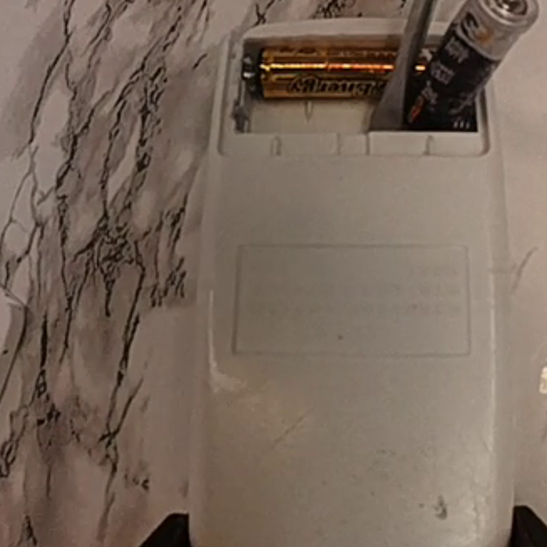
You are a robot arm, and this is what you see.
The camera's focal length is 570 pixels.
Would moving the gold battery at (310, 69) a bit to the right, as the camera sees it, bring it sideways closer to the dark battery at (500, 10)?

Yes.

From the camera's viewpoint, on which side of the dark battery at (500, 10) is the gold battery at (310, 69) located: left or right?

Left.

